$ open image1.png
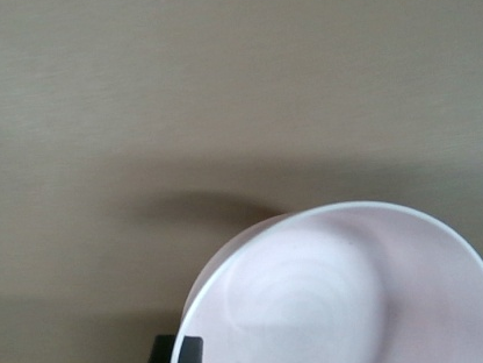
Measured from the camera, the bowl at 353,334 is 18.2 cm away.
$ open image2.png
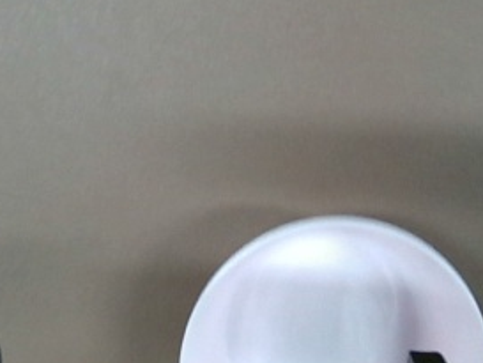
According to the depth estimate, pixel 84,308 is 30.7 cm from the camera.
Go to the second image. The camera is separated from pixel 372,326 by 30.0 cm.
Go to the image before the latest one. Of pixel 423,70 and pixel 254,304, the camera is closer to pixel 254,304.
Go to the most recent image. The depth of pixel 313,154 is 29.9 cm.
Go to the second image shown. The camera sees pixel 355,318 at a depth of 30.0 cm.
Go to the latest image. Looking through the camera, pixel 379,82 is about 29.5 cm away.
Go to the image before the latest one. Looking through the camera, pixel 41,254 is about 18.6 cm away.
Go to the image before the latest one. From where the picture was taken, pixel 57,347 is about 19.0 cm away.
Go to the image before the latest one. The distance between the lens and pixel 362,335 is 18.2 cm.
